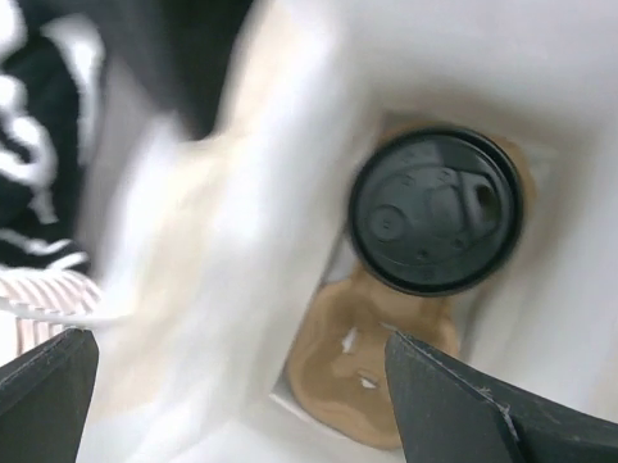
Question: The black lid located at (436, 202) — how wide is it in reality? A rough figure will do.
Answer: 9 centimeters

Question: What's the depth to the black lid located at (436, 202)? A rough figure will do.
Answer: 26 centimeters

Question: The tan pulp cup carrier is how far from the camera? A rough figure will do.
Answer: 36 centimeters

